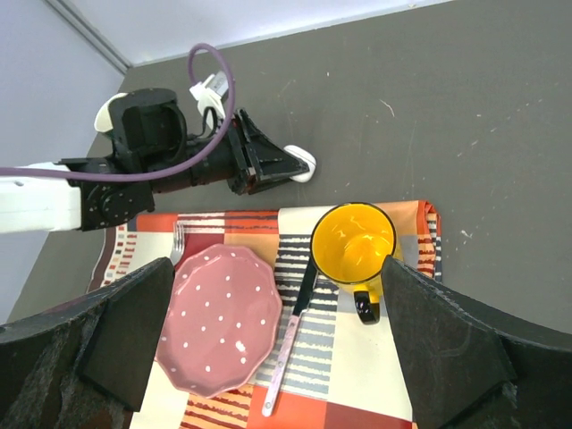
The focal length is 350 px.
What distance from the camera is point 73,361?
0.078 meters

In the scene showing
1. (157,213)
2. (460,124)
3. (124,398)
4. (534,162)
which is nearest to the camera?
(124,398)

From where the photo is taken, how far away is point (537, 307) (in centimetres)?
34.0

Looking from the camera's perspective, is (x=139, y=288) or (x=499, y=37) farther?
(x=499, y=37)

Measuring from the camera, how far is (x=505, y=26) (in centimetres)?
48.7

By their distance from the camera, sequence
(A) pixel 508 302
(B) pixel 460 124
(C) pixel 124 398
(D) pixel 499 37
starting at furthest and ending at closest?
(D) pixel 499 37, (B) pixel 460 124, (A) pixel 508 302, (C) pixel 124 398

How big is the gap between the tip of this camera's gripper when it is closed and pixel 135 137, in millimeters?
291

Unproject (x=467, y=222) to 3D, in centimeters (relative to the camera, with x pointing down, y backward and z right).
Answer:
(0.5, -39.9, 20.9)

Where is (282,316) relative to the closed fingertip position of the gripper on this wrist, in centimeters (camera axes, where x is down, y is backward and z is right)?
(10.4, -29.0, 0.0)

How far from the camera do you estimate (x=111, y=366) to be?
0.311ft

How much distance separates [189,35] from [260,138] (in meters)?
0.480

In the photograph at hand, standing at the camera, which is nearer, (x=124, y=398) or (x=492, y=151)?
(x=124, y=398)

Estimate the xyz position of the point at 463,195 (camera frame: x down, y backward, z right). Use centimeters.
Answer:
(-2.6, -41.4, 21.1)

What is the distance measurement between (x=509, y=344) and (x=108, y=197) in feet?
1.250

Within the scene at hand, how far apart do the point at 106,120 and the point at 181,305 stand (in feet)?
1.170

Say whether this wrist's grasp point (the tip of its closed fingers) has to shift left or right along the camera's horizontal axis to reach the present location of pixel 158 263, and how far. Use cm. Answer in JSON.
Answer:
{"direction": "left", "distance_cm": 4.5}

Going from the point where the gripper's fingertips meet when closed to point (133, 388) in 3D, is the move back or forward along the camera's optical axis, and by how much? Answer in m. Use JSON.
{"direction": "back", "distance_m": 0.039}

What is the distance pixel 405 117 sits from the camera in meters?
0.492

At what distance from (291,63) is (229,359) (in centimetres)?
50.9

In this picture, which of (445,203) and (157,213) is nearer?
(445,203)

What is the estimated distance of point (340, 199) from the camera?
48.0 centimetres

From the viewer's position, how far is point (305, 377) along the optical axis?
400mm

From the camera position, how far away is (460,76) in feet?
1.582

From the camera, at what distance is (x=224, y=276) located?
491 mm

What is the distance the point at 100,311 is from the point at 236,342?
0.378 m

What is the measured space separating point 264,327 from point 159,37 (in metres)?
0.716

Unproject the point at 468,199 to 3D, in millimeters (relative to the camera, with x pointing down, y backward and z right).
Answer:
(-21, -409, 215)
